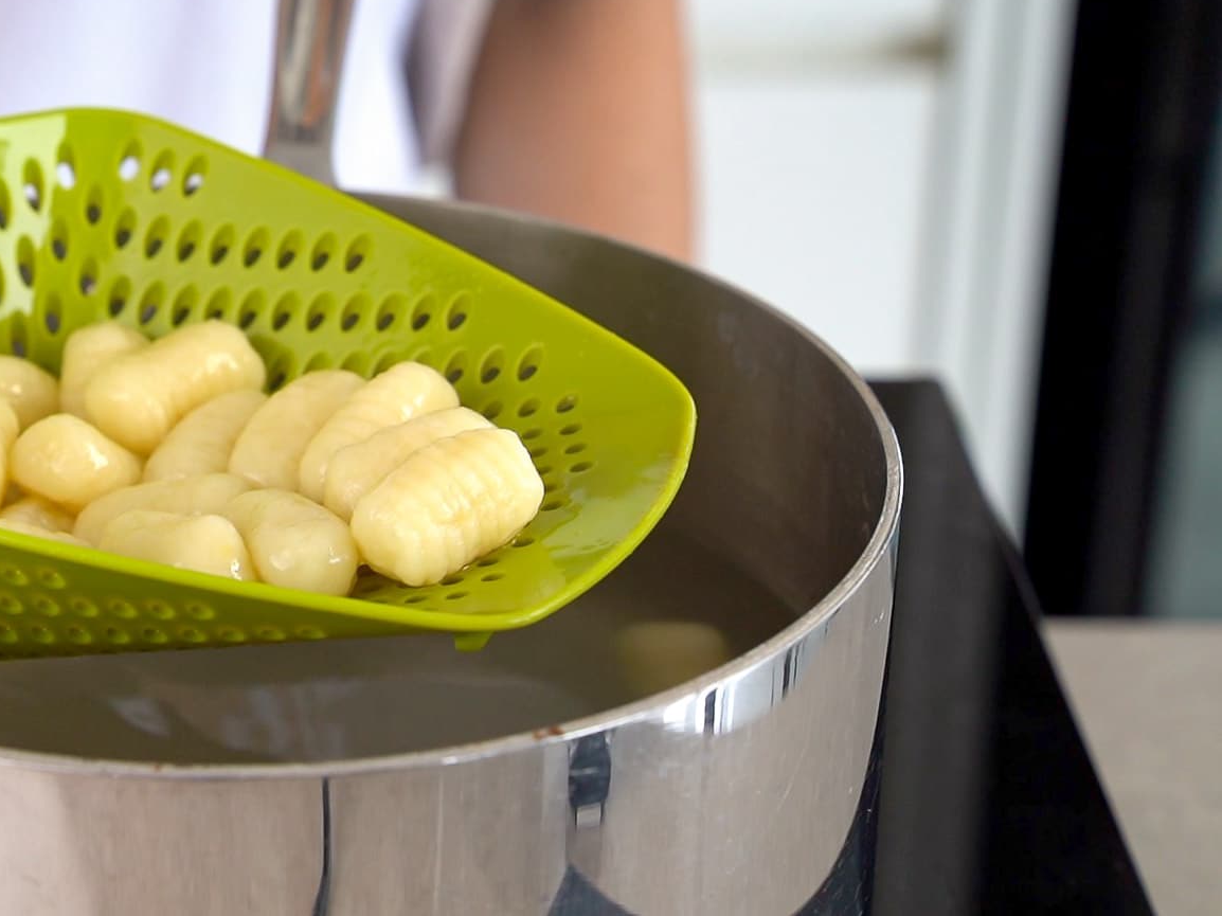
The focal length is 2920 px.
> Check whether the green plastic colander near (20, 283) lies at a greater depth than the potato gnocchi piece near (448, 506). Return a boolean.
True
> What's the range from the camera to pixel (323, 248) in cm? Round it.
60cm
> How far is the potato gnocchi piece near (448, 506) located from the green plastic colander near (20, 283) in cm? Round it.
14cm
